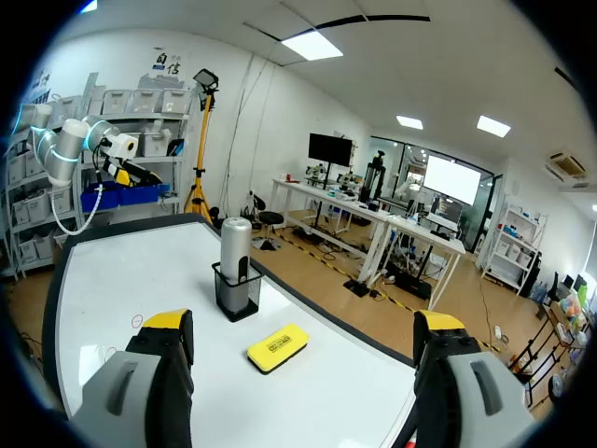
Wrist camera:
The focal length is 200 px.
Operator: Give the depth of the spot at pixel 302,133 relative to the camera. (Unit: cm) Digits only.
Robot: 335
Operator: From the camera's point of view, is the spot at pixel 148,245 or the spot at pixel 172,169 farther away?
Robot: spot at pixel 172,169
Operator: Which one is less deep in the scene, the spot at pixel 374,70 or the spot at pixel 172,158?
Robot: spot at pixel 172,158
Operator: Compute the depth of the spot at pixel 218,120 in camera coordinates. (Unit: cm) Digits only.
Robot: 211
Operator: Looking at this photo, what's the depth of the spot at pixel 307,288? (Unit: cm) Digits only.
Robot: 174
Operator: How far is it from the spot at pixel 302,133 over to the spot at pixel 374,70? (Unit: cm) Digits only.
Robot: 176
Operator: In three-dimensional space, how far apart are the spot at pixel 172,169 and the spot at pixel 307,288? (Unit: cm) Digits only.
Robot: 201
